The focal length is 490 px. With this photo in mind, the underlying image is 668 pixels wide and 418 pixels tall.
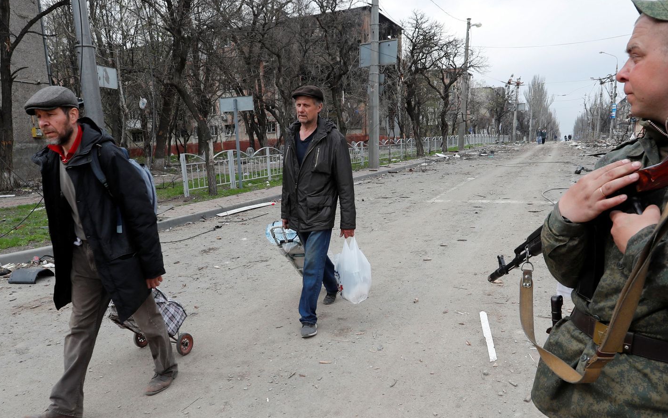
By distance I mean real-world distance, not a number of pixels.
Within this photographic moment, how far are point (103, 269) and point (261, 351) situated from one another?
147cm

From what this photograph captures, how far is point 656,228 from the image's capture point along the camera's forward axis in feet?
3.36

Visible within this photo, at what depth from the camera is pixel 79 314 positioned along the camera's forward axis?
3151 mm

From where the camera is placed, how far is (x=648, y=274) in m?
1.10

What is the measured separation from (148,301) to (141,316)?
0.36 ft

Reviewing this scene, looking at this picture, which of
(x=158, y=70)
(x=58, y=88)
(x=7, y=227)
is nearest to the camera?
(x=58, y=88)

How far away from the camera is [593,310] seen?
1.30 meters

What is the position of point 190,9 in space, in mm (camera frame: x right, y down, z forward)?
(-3650, -5098, 12997)

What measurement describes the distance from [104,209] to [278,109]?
996 inches

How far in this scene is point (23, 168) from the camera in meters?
22.7

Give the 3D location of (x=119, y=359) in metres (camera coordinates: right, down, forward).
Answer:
(-1.74, 1.23, 3.98)

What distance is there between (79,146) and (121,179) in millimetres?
302

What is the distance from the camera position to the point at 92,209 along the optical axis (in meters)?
3.02

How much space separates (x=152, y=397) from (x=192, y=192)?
453 inches

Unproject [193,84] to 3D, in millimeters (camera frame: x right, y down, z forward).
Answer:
(-5723, -5036, 20527)

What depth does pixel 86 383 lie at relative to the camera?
3.63 meters

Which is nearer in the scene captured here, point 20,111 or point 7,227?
point 7,227

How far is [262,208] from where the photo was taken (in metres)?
11.9

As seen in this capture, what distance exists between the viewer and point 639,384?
117 centimetres

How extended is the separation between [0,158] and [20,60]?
355 inches

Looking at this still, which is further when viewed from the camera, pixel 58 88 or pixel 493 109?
pixel 493 109

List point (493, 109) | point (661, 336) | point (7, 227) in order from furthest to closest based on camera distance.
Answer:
point (493, 109) → point (7, 227) → point (661, 336)

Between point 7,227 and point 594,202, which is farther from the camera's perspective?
point 7,227
